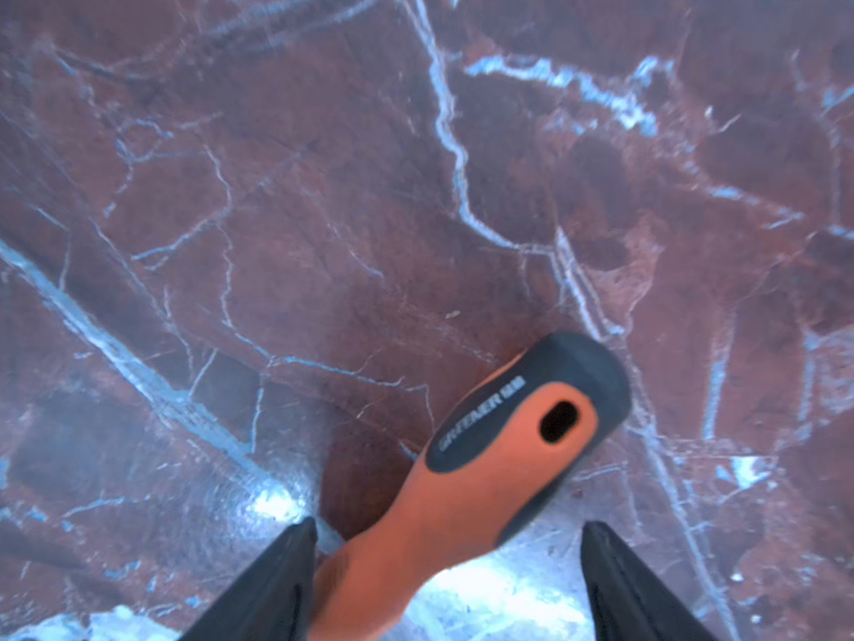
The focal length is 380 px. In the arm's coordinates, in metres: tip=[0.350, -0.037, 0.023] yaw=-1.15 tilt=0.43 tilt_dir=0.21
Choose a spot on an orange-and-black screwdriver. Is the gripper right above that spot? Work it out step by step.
Orange-and-black screwdriver: at (492, 478)
Where the gripper would land: (446, 542)
Error right in the picture ≈ 0.008 m
Error up in the picture ≈ 0.023 m
Picture right, in the arm's axes = (cos(yaw), sin(yaw)) = (cos(-1.15), sin(-1.15)) = (0.408, -0.913)
Picture up, in the arm's axes = (-sin(yaw), cos(yaw)) = (0.913, 0.408)
Move = error right * picture right + error up * picture up = 0.008 * (0.408, -0.913) + 0.023 * (0.913, 0.408) = (0.024, 0.002) m
New position = tip + move = (0.350, -0.037) + (0.024, 0.002) = (0.374, -0.035) m
Distance to move = sqrt(0.024^2 + 0.002^2) = 0.024 m
Lined up (within 0.02 m)? 0.024 >= 0.02, so no
